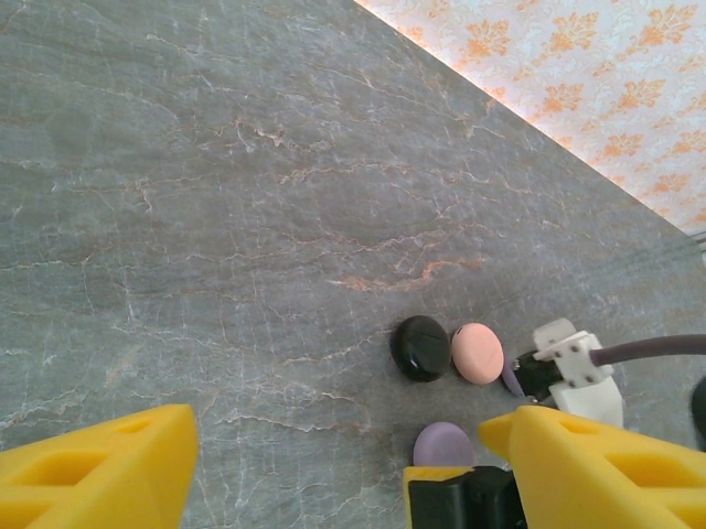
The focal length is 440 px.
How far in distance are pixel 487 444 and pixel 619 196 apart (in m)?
0.51

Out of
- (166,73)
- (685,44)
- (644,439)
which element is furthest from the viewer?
(685,44)

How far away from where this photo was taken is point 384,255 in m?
0.35

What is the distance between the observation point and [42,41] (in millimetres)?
259

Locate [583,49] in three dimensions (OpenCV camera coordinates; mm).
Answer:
(275, -253, 502)

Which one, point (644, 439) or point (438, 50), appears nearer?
point (644, 439)

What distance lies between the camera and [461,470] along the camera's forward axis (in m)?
0.23

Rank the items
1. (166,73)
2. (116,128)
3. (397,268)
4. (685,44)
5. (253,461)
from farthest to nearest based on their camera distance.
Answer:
(685,44), (397,268), (166,73), (116,128), (253,461)

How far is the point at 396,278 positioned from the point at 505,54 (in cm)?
34.5

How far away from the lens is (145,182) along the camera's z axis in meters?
0.26

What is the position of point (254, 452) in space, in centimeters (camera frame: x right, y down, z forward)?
(-5.3, 10.7, 24.7)

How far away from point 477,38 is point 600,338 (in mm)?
375

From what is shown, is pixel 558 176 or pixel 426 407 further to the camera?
pixel 558 176

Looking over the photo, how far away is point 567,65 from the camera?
0.52m

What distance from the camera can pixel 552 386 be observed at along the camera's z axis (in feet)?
0.69

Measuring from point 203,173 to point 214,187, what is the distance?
0.01m

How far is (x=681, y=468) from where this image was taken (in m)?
0.07

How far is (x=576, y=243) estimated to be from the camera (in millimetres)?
534

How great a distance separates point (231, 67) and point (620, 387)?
511mm

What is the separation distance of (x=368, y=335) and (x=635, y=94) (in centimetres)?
50.3

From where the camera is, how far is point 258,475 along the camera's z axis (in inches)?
9.62

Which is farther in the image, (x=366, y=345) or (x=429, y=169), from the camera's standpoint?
(x=429, y=169)

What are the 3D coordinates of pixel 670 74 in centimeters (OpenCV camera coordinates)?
(39.2, -23.2, 52.2)
